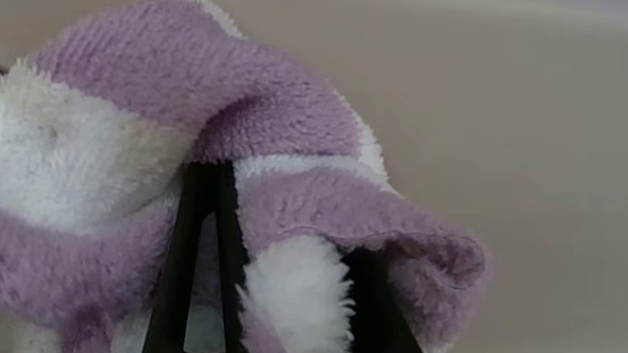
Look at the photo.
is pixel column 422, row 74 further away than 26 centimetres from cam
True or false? False.
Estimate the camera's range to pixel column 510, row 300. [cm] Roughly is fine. About 19 centimetres.
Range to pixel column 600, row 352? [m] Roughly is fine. About 0.19 metres.
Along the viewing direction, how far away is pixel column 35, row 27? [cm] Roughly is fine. About 13 centimetres.
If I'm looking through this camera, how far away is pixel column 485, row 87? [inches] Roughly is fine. About 6 inches.
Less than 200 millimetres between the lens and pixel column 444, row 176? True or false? True.
